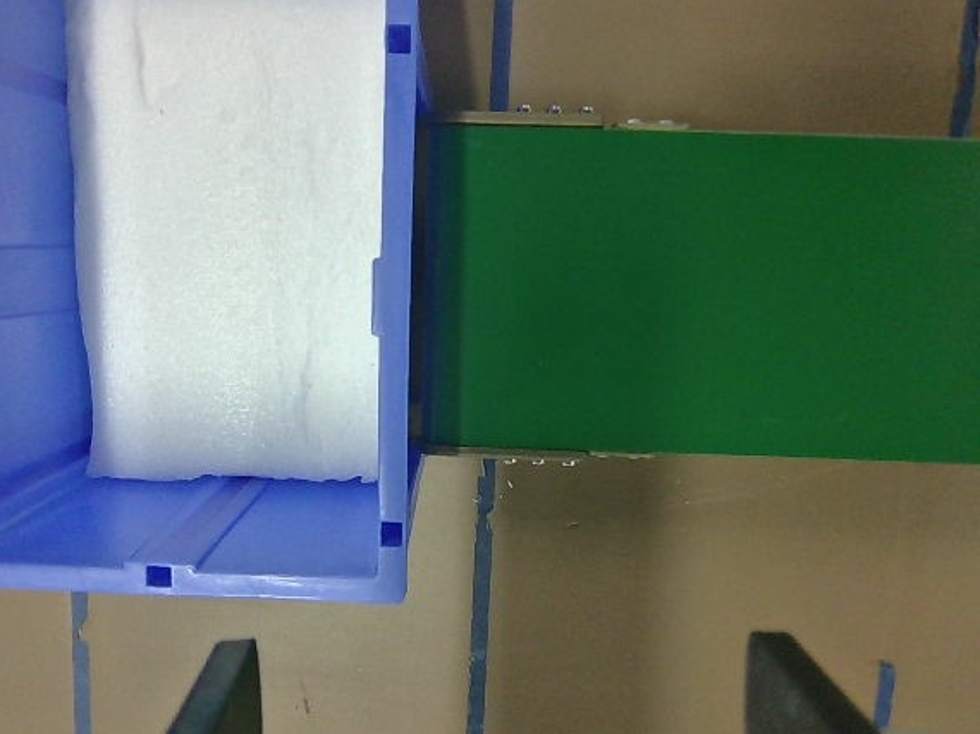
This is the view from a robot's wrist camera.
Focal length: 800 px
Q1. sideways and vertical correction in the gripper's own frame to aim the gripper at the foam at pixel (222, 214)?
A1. 0.120 m left, 0.110 m up

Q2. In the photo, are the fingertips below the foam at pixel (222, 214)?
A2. yes

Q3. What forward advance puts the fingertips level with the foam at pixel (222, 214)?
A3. 0.255 m

